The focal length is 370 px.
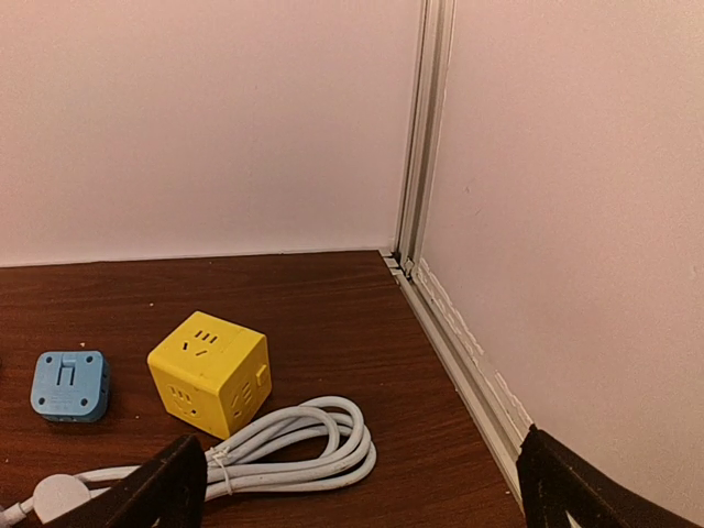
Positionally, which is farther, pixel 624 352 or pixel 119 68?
pixel 119 68

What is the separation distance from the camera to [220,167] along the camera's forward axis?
41.9cm

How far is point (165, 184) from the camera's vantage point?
41.0cm

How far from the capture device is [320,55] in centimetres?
38.4

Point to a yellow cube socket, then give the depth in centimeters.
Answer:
(209, 372), 20.2 centimeters

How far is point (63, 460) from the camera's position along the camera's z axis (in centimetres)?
17.6

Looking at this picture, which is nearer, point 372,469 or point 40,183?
point 372,469

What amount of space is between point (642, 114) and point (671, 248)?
79mm

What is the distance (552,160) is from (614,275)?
101mm

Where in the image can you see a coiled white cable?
(292,446)

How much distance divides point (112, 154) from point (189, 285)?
0.20 m

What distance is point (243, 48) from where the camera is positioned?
360mm

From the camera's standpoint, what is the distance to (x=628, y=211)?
0.18 m

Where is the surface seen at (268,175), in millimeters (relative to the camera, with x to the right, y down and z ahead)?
(-108, -105, 438)

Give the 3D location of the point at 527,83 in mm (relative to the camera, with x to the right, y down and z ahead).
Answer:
(142, -149, 265)

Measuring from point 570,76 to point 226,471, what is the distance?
0.34 meters

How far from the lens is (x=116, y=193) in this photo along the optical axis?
397mm

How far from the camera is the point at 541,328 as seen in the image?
0.27 metres

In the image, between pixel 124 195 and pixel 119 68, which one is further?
pixel 124 195
